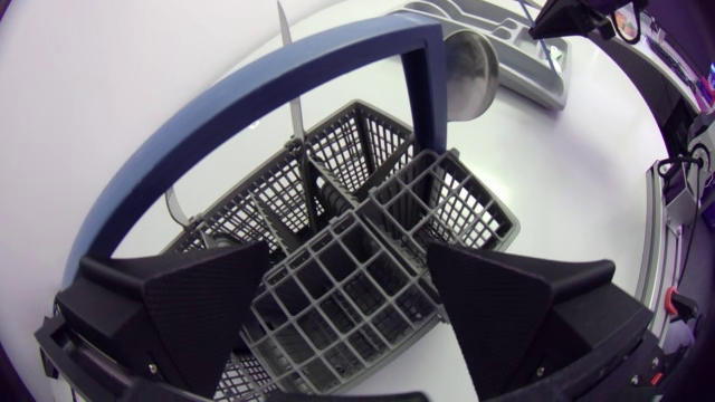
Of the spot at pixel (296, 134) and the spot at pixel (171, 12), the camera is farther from the spot at pixel (171, 12).
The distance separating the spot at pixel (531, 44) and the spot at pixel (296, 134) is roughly 51.6 cm.
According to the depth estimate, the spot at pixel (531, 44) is 35.8 cm from the camera.
